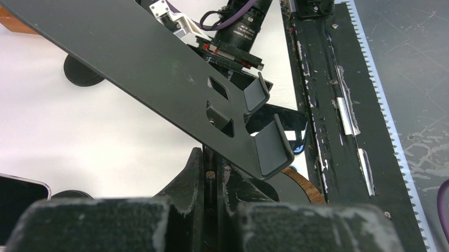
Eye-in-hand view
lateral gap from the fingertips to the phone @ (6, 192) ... 22.0cm to the left
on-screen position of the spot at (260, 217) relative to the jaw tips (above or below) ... below
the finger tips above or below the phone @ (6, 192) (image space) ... above
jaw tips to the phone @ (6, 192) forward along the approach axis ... 2.6cm
